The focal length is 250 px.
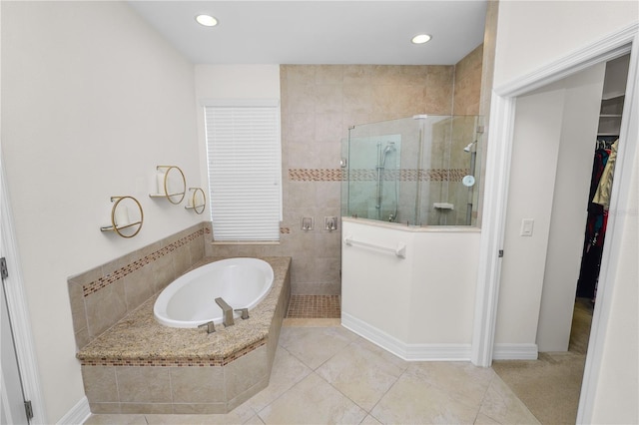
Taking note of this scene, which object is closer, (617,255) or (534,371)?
(617,255)

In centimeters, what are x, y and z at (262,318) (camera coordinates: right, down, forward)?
(-41, 75, 180)

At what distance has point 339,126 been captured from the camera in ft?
9.20

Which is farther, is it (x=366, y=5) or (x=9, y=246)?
(x=366, y=5)

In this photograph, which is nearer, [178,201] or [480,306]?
[480,306]

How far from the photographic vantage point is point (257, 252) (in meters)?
3.02

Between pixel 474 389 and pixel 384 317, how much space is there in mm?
708

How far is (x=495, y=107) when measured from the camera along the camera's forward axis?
1.67 meters

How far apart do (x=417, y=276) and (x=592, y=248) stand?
2.36 meters

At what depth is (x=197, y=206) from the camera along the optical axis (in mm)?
2713

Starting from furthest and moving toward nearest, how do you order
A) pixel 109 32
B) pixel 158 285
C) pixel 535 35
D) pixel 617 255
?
pixel 158 285 > pixel 109 32 > pixel 535 35 > pixel 617 255

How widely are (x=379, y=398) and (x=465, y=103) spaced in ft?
8.79

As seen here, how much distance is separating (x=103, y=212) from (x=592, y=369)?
264 cm

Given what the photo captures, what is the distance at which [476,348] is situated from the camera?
6.22 ft

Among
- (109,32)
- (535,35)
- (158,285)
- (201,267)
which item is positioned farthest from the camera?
(201,267)

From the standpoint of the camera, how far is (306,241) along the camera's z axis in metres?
3.00

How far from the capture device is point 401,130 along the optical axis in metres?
2.05

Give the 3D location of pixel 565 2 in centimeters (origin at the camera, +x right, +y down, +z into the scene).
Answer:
(116, -99, 120)

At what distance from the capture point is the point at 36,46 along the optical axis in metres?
1.22

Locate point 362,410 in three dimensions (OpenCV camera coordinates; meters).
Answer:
(0.26, 1.20, 1.54)

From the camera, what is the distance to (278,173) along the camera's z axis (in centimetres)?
290

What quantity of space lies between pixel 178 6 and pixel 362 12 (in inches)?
51.5

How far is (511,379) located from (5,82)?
3245 millimetres
